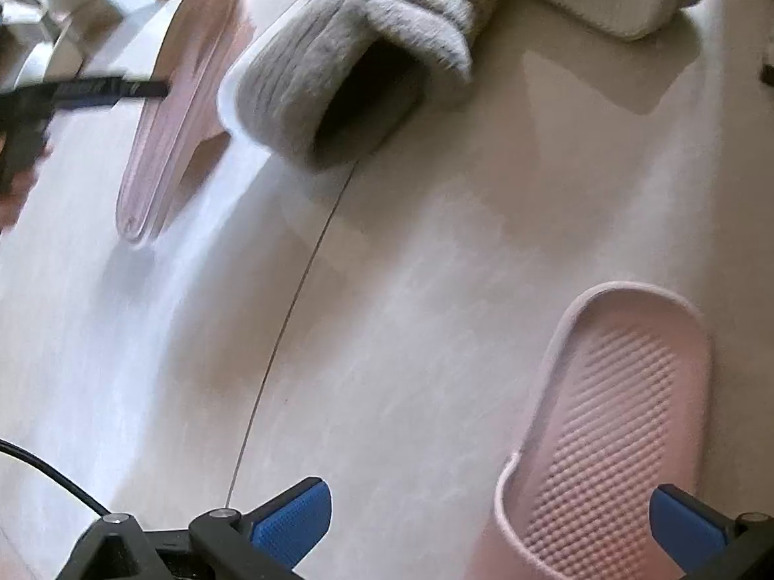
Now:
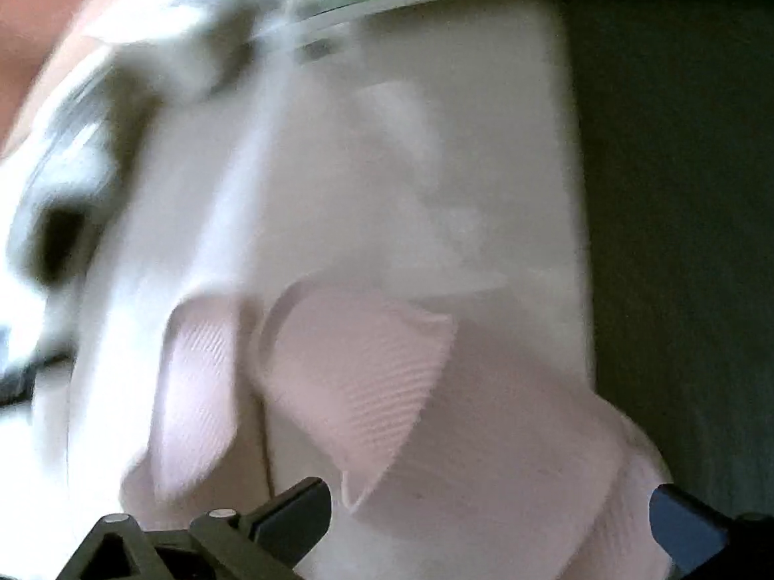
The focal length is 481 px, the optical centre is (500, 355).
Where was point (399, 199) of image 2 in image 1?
out of view
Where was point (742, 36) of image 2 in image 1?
out of view
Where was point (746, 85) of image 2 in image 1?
out of view
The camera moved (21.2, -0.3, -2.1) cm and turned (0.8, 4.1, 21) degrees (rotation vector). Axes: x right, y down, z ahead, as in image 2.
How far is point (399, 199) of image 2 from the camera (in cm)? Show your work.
Match in image 1: out of view, so can't triangulate
Depth ≈ 25.1 cm
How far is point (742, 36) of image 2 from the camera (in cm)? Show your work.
Match in image 1: out of view, so can't triangulate
Depth ≈ 22.3 cm
